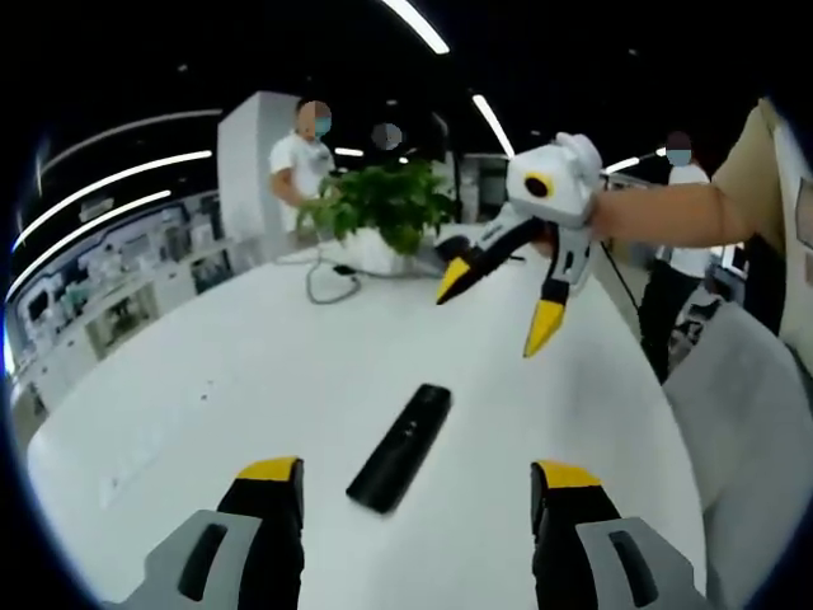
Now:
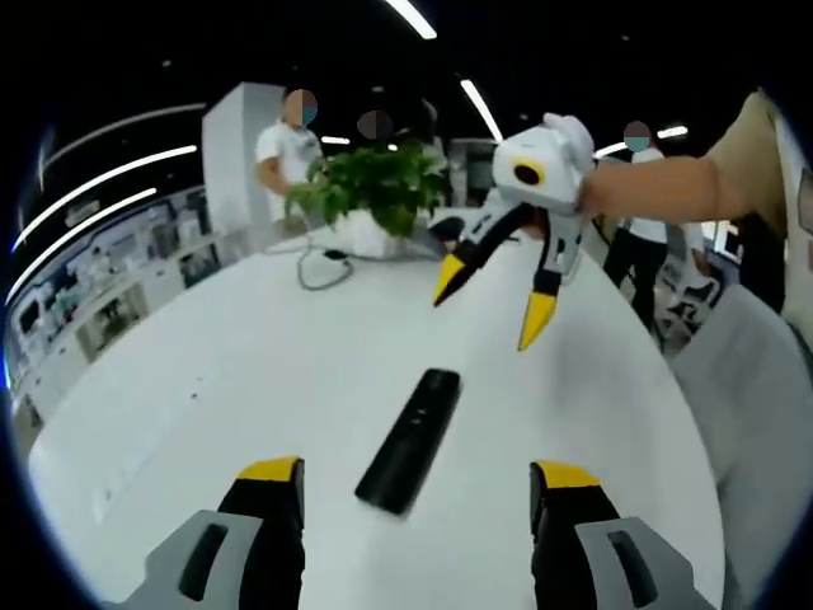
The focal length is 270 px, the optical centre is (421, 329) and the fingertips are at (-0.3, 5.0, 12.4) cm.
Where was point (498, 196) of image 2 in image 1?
[511, 209]
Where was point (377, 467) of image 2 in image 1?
[368, 470]
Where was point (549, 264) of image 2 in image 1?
[557, 274]
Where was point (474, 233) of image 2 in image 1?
[483, 240]
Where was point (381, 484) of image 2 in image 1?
[371, 486]
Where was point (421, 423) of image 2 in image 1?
[412, 434]
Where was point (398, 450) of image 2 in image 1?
[389, 457]
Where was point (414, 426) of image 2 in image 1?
[406, 436]
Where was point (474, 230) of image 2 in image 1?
[484, 238]
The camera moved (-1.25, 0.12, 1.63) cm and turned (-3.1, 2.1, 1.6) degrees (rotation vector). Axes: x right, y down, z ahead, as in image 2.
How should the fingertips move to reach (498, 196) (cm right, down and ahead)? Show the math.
Same point in image 1: (511, 209)
Lens distortion: too large to triangulate
Depth by eye ≈ 22.8 cm
Right of the camera ≈ 7.4 cm
Down from the camera ≈ -12.7 cm
Offset = (right, down, depth) − fingertips = (7.4, -12.7, 22.8) − (-0.3, 5.0, 12.4) = (7.7, -17.7, 10.4) cm
Would the fingertips close on that exact spot? no
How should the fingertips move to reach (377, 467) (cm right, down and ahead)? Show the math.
Same point in image 1: (368, 470)
Lens distortion: too large to triangulate
Depth by eye ≈ 18.0 cm
Right of the camera ≈ -3.2 cm
Down from the camera ≈ 10.2 cm
Offset = (right, down, depth) − fingertips = (-3.2, 10.2, 18.0) − (-0.3, 5.0, 12.4) = (-2.9, 5.2, 5.6) cm
Would the fingertips close on that exact spot? no
